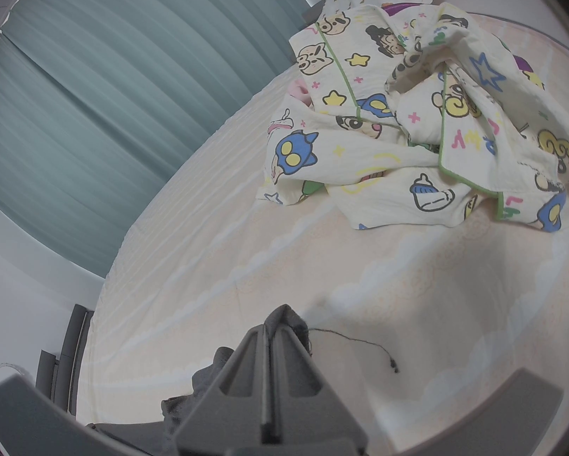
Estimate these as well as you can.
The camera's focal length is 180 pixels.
distance from camera to point (196,332): 166 millimeters
camera range to point (298,257): 149 millimeters
point (245,271) distance from viewpoint: 174 millimeters
depth separation point (199,198) to point (256,89): 689 millimeters
est. distance point (245,271) to point (200,291): 75 millimeters
point (142,254) depth estimate: 458 millimeters
estimated 3D distance, point (142,254) to point (256,89): 1220 millimeters
Euclidean distance point (196,332) to point (298,257): 139 millimeters
